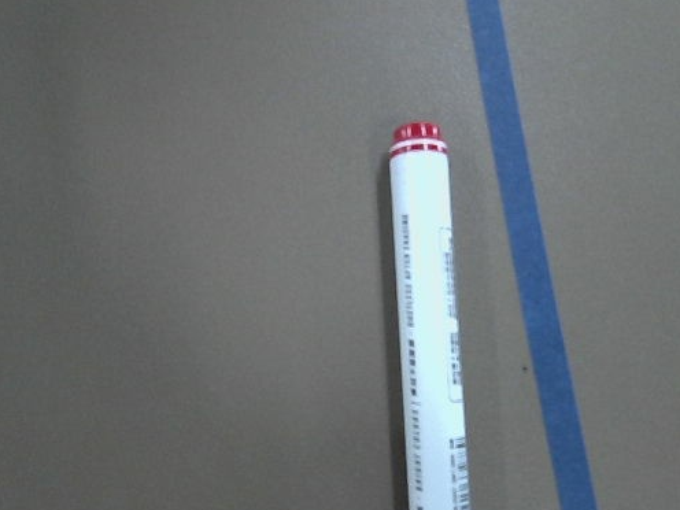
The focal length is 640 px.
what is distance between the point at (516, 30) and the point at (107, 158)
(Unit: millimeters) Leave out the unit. 122
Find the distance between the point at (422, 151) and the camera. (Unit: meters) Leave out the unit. 0.164
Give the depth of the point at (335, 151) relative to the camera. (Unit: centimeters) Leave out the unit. 17.9
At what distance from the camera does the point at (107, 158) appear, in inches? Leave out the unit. 6.8
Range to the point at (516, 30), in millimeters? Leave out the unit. 189
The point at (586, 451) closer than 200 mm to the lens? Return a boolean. True
